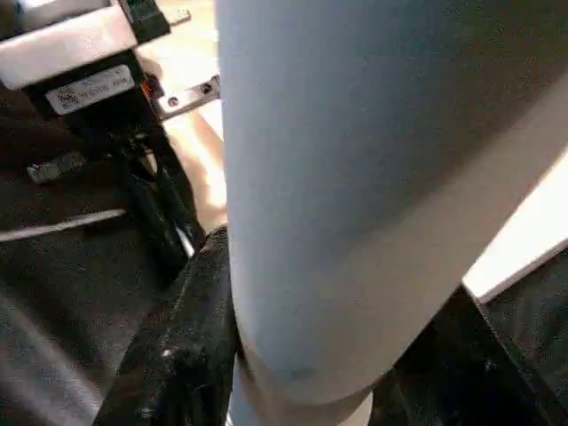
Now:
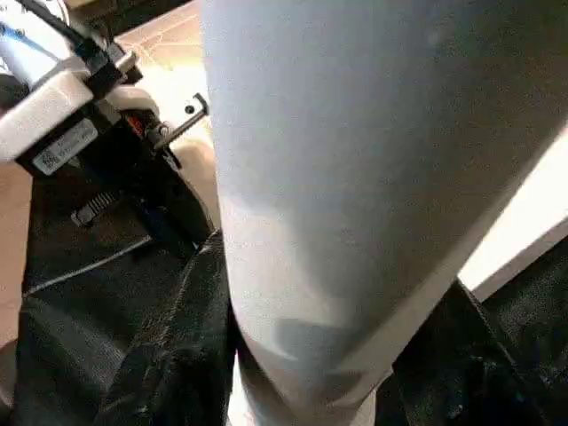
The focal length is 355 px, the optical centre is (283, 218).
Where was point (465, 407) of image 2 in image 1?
on the gripper
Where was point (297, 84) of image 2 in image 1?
out of view
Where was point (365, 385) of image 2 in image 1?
on the gripper
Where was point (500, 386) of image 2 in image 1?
on the gripper
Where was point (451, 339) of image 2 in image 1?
on the gripper
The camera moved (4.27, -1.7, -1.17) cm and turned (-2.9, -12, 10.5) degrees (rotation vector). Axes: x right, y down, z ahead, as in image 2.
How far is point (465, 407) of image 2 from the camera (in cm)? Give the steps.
Same point in image 1: it moves with the camera, so can't triangulate
Depth ~ 6.5 cm
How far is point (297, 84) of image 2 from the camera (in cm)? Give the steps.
Same point in image 1: out of view, so can't triangulate
Depth ~ 4.1 cm
